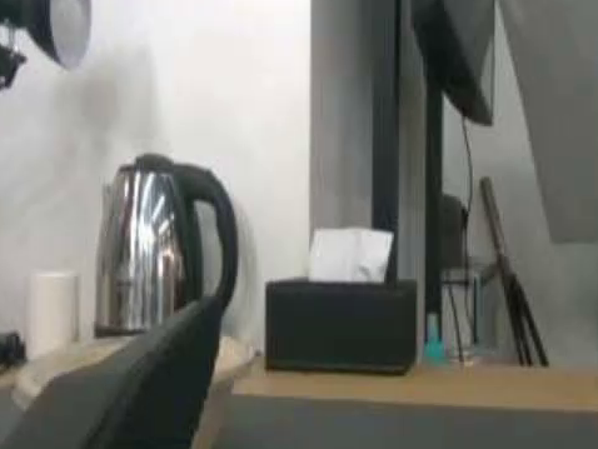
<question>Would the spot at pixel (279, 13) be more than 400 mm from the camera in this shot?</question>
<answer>yes</answer>
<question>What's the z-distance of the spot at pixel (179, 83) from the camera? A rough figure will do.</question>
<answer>~1064 mm</answer>
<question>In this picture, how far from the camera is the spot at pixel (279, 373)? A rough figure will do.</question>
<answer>~866 mm</answer>
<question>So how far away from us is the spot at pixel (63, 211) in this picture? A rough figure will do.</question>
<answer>~1146 mm</answer>
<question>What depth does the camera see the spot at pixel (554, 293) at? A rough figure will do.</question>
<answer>~2759 mm</answer>
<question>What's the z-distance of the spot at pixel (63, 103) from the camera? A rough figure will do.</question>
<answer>~1146 mm</answer>
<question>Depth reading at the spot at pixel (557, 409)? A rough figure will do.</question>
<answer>~629 mm</answer>
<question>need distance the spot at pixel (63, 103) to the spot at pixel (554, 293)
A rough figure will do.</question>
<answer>~2324 mm</answer>
